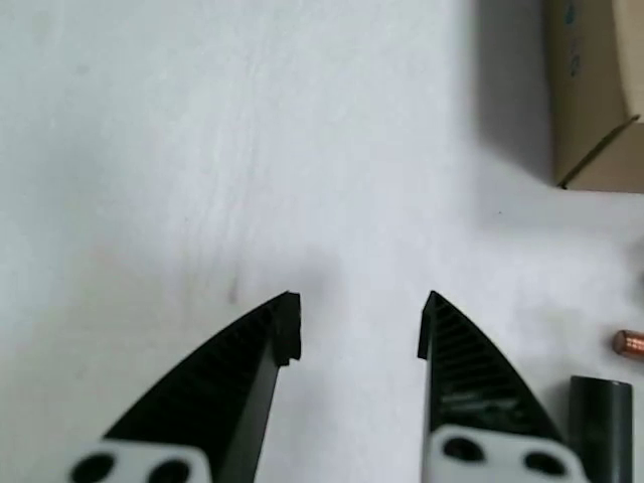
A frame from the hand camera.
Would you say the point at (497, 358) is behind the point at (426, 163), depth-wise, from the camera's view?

no

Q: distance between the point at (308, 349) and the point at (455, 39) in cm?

approx. 15.0 centimeters

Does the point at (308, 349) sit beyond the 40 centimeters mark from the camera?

no

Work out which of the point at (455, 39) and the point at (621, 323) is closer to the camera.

the point at (621, 323)

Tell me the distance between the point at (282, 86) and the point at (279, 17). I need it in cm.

approx. 3.9 centimeters

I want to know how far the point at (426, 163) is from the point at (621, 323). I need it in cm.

approx. 9.2 centimeters

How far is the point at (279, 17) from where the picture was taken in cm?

approx. 21.7 centimeters

